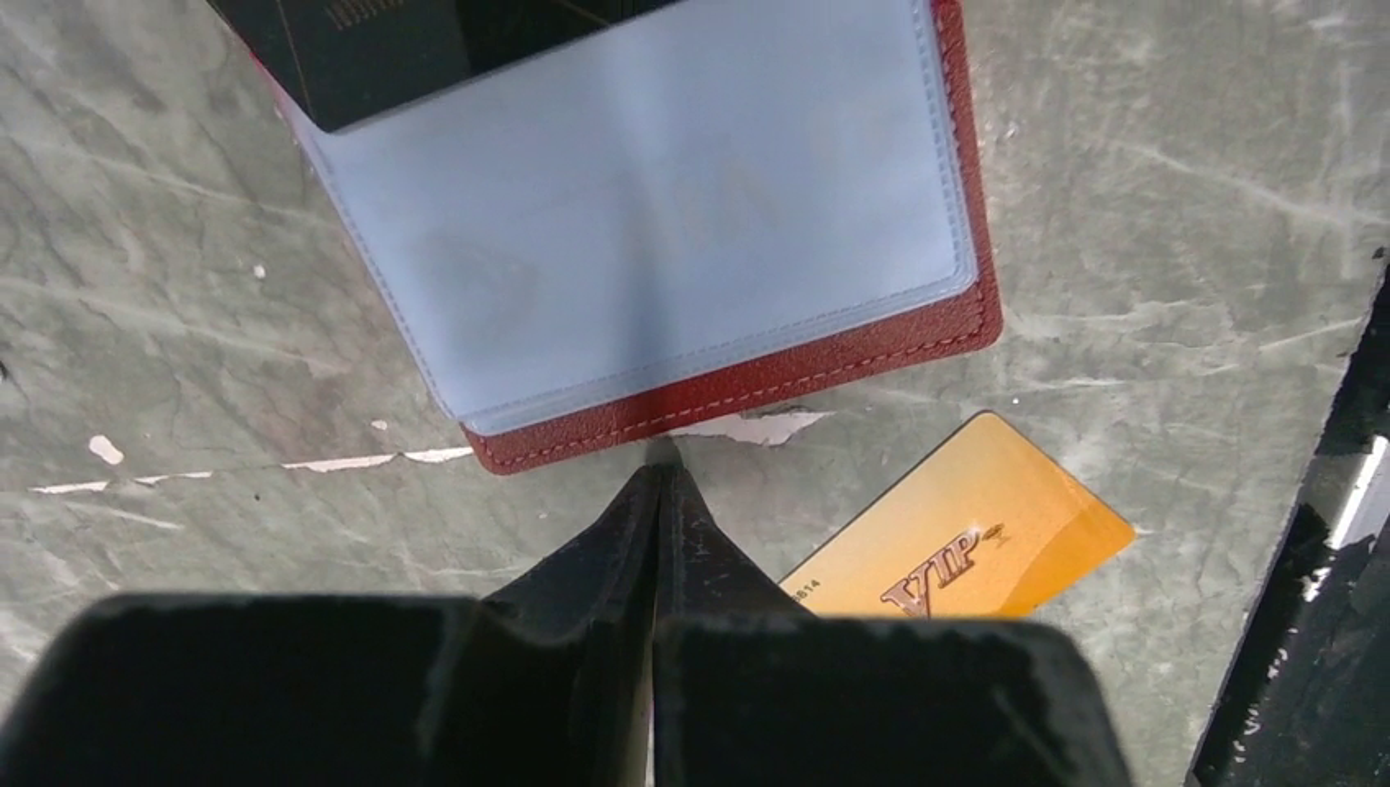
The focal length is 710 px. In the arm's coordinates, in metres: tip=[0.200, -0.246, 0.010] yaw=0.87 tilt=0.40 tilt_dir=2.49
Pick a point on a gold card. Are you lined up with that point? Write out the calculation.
Gold card: at (967, 525)
Going straight down, the gripper lands at: (664, 474)
Error right in the picture ≈ 0.067 m
Error up in the picture ≈ -0.013 m
Picture right, in the arm's axes = (cos(yaw), sin(yaw)) = (cos(0.87), sin(0.87)) = (0.645, 0.764)
Picture up, in the arm's axes = (-sin(yaw), cos(yaw)) = (-0.764, 0.645)
Move = error right * picture right + error up * picture up = 0.067 * (0.645, 0.764) + (-0.013) * (-0.764, 0.645) = (0.053, 0.043) m
New position = tip + move = (0.200, -0.246) + (0.053, 0.043) = (0.253, -0.203) m
Length of the move = sqrt(0.053^2 + 0.043^2) = 0.068 m
Lined up (within 0.02 m)? 0.068 >= 0.02, so no
